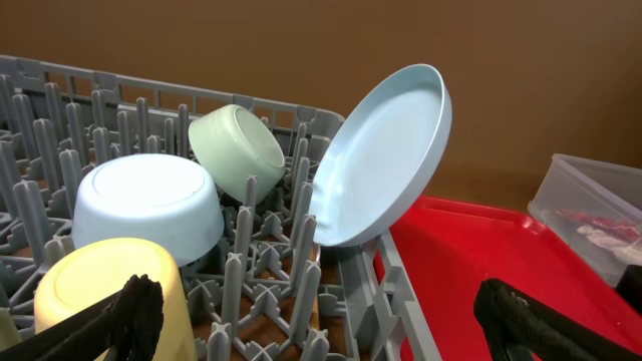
measured fingertip distance to the red serving tray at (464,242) - 397 millimeters
the round plate at (382,156) left-right relation to gripper - right
